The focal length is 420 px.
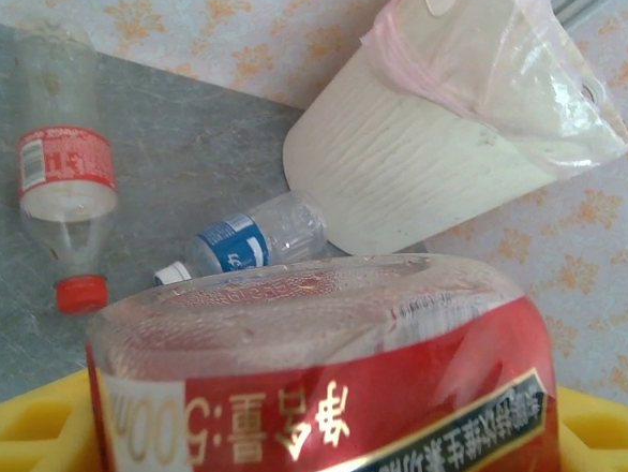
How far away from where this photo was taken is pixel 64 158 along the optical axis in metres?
0.29

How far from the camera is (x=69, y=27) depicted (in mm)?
402

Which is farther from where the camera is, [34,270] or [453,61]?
[453,61]

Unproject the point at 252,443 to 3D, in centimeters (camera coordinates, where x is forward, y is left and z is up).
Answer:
(4.9, 0.7, -2.4)

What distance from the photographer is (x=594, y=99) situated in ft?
1.52

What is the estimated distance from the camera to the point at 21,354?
276mm

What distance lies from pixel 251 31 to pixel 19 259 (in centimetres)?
33.7

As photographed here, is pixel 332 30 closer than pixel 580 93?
No

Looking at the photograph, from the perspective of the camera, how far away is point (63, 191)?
28.4cm

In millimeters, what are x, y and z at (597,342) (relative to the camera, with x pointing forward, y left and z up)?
(560, -382, -144)

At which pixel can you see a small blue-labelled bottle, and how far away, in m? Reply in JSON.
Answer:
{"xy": [250, 240], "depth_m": 0.356}

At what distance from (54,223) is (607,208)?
2.064 feet

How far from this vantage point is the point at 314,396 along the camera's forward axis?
0.165 ft

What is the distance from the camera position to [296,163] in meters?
0.50

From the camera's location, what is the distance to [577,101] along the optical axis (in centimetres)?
30.4

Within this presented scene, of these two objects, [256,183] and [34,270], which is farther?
[256,183]

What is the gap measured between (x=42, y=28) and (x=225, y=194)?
0.21 metres

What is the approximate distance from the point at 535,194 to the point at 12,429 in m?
0.68
